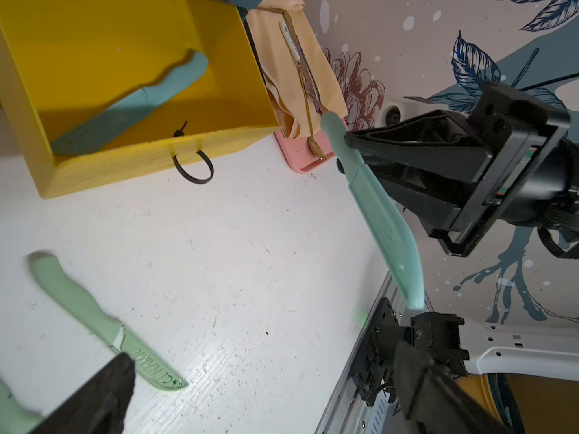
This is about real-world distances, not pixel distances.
Query: Please determine how far apart the point at (220, 380) and the point at (281, 319) are.
Result: Somewhere around 114 millimetres.
Query: Estimate how far from the lens the point at (220, 380) is.
Result: About 298 millimetres.
Query: what is distance of the point at (354, 279) to the camera
Result: Approximately 555 millimetres.
Query: What's the range from the camera to the point at (281, 319)?
Result: 387 millimetres, roughly.
Query: Estimate the distance that separates the point at (170, 247) and the point at (371, 199).
Result: Best guess: 221 millimetres.
